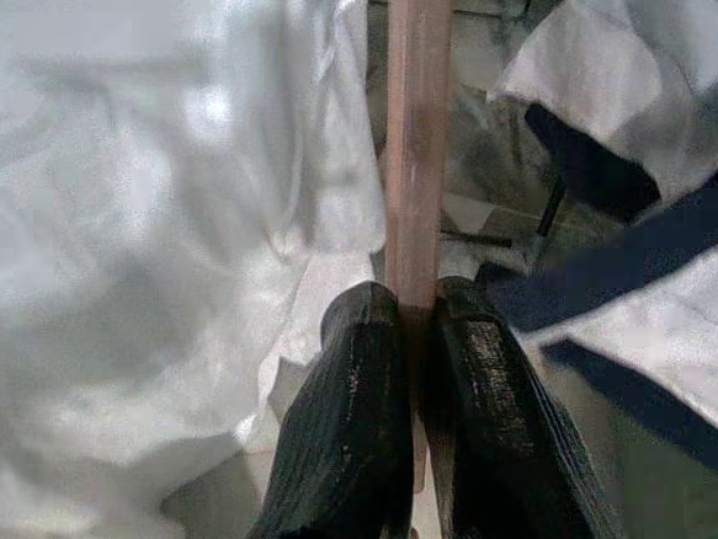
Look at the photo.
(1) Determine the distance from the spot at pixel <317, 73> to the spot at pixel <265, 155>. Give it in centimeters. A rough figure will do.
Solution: 6 cm.
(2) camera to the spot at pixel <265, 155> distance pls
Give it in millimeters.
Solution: 331 mm.
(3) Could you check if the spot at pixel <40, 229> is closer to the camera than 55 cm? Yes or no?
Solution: Yes.
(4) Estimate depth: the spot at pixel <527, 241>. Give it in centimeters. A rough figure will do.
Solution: 88 cm.
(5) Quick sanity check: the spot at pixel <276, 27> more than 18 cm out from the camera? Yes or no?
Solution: Yes.
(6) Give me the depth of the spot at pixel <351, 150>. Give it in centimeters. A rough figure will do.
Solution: 41 cm.
